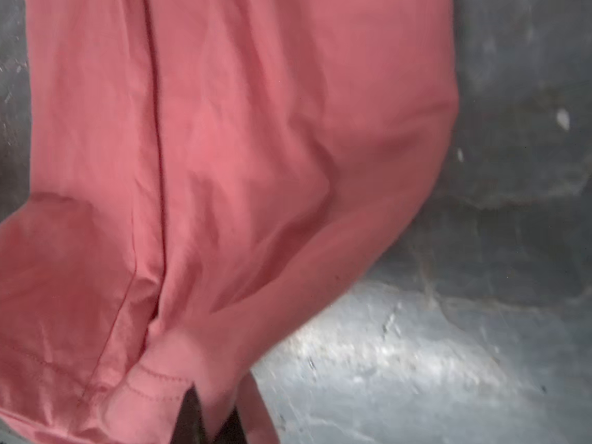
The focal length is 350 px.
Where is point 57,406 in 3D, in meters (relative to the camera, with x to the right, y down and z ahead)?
(-0.112, 0.082, 0.145)

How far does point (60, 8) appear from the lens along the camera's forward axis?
0.623 feet

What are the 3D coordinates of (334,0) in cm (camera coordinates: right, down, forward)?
(1.5, -8.9, 15.3)

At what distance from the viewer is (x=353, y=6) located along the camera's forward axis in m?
0.152

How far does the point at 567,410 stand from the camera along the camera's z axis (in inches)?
6.41

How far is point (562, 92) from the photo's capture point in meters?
0.151

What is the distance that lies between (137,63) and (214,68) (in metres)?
0.050

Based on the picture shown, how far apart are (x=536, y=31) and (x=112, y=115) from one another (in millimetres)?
198

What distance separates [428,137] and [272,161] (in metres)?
0.063

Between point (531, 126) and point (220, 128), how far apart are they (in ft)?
0.404

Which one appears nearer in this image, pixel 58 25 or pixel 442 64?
pixel 442 64

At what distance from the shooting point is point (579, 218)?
0.508ft

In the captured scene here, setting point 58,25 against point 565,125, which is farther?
point 58,25

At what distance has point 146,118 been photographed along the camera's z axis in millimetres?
178

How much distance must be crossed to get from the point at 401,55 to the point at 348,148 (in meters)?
0.039

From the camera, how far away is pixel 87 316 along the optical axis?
0.560 ft

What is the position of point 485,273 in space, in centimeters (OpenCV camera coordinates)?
(7.3, 1.9, 16.4)

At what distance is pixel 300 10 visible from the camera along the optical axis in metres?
0.154

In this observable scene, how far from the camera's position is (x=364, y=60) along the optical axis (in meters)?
0.154

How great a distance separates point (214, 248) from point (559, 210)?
5.49 inches
